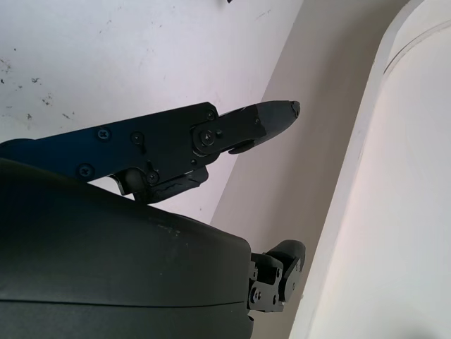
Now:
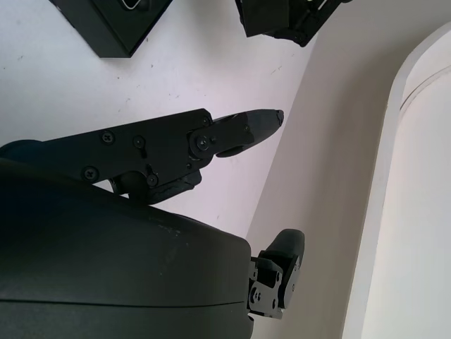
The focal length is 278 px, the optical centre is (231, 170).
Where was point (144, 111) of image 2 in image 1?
[124, 39]
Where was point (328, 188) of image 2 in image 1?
[309, 140]
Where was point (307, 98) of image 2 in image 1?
[296, 49]
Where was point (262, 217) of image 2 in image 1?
[244, 165]
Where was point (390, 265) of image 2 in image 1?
[359, 214]
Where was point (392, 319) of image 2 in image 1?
[356, 260]
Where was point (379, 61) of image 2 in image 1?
[373, 13]
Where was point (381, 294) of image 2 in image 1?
[348, 239]
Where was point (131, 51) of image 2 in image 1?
out of view
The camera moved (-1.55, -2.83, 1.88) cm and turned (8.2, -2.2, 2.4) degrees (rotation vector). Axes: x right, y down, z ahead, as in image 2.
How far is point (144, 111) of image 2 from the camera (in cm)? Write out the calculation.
In image 1: (124, 39)
Lens distortion: small
Corrected for the turn = (124, 39) rotated by (-8.2, 2.2, -2.4) degrees = (137, 90)
Shift in y = 90 − 111 = -21 px
Pixels from centre = 90 − 170 = -80 px
Depth = (focal length × move down − pixels from centre × move ahead) / shift = (278 × (-2.83) − (-80) × 1.88) / (-21) = (-786.74 − (-150.4)) / (-21) = -636.34 / (-21) = 30.3 cm
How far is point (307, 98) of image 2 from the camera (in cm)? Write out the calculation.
In image 1: (296, 49)
Lens distortion: small
Corrected for the turn = (296, 49) rotated by (-8.2, 2.2, -2.4) degrees = (300, 90)
Shift in y = 90 − 98 = -8 px, too small to triangulate
Depth by eye ≈ 80.0 cm
